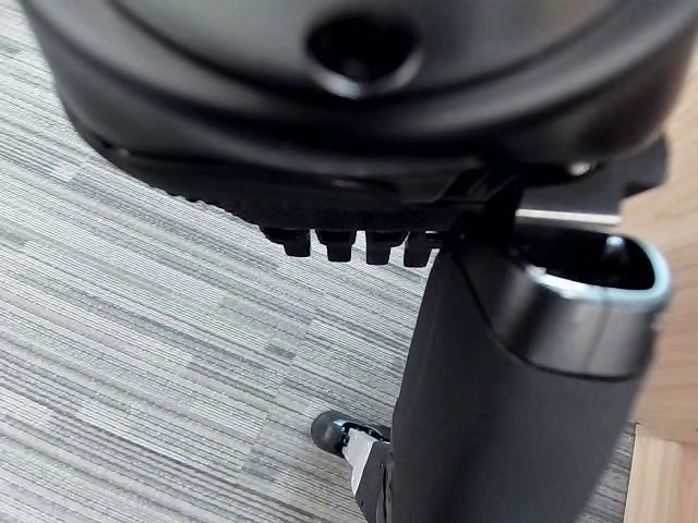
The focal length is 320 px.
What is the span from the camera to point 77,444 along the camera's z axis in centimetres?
45.2

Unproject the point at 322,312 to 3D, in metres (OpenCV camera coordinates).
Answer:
(-0.068, 0.057, 0.552)

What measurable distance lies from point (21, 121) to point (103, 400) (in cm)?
52.2

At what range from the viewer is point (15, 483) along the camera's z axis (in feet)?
1.398

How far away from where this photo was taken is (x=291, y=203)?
6.2cm

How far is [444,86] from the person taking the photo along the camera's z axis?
42 millimetres

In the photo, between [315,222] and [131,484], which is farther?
[131,484]

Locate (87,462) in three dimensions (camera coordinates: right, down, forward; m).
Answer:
(-0.383, 0.257, 0.448)

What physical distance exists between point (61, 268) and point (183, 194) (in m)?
0.629

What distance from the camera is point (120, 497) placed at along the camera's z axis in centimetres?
44.4

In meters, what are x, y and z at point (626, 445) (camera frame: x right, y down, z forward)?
(0.462, 0.290, 0.561)

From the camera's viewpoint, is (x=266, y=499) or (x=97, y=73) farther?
(x=266, y=499)

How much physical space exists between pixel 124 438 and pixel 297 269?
348 millimetres

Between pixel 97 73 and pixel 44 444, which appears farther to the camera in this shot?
pixel 44 444

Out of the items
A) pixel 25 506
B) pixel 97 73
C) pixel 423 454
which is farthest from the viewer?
pixel 25 506

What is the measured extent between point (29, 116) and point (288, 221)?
80.7 cm

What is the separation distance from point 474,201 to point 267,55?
0.039 meters

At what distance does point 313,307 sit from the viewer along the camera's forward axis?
55.2 centimetres

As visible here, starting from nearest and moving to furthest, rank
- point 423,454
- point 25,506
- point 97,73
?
1. point 97,73
2. point 423,454
3. point 25,506

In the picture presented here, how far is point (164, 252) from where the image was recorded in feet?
1.772

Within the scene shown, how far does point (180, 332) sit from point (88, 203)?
0.903 ft

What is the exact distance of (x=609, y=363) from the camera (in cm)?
4.2

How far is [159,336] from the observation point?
0.506 meters
